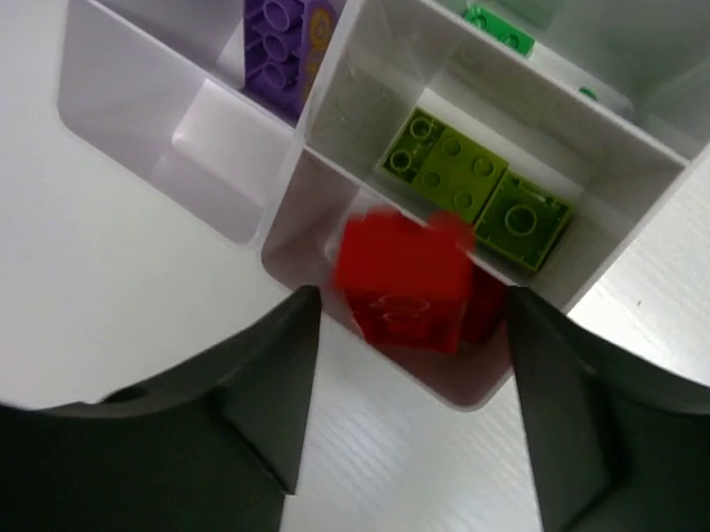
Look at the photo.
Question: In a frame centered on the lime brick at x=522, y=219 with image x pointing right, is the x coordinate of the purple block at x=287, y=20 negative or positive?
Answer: Negative

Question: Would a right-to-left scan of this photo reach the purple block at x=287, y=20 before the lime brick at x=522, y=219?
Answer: No

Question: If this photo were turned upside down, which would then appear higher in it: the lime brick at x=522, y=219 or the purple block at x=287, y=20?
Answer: The lime brick

